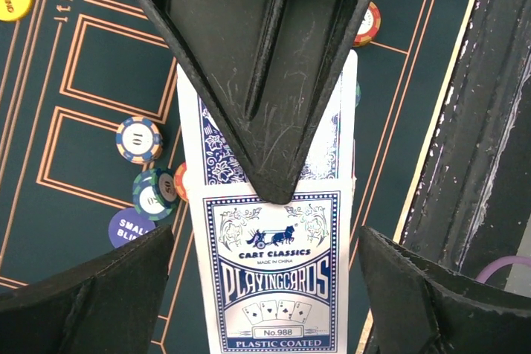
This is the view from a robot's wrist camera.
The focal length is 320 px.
Question: Does the distance from the fingertips to the card, in a straight line, come to more than 0.017m? Reply YES or NO.
Answer: YES

Question: In the camera's frame, what displacement brings the blue-and-white playing-card box at pixel x=274, y=247 to where the card at pixel x=302, y=308 is? Give left/right, up/down and forward/back.
Answer: 0.012m right; 0.028m down; 0.008m forward

